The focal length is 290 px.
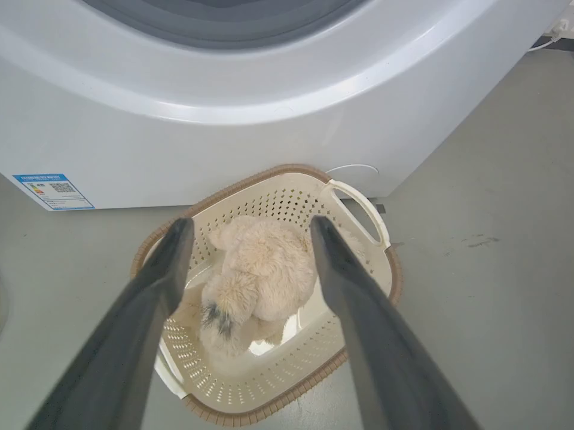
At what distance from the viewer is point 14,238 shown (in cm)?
44.9

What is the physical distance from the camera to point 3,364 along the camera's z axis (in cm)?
37.8

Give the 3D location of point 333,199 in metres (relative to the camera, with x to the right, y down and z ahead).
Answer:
(0.063, -0.023, 0.428)

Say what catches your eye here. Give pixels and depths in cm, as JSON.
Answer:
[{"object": "plush", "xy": [265, 275], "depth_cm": 30.0}]

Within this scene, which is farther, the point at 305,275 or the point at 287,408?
the point at 287,408

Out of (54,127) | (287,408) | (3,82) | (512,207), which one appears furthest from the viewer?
(512,207)

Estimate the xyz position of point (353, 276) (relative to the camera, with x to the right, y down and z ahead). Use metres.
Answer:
(0.017, 0.016, 0.079)

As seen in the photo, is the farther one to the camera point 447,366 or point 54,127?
point 447,366

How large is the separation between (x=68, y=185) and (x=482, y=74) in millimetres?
540

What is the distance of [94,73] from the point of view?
26.4 centimetres

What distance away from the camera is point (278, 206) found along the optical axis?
487mm

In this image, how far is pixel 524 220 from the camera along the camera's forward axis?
0.644 metres

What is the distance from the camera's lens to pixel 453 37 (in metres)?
0.272

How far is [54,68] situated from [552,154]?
1.000 metres

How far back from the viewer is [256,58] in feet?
0.930

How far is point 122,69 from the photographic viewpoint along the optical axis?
26.7 centimetres

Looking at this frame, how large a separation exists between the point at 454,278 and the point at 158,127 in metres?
0.554

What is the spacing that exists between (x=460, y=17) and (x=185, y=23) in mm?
245
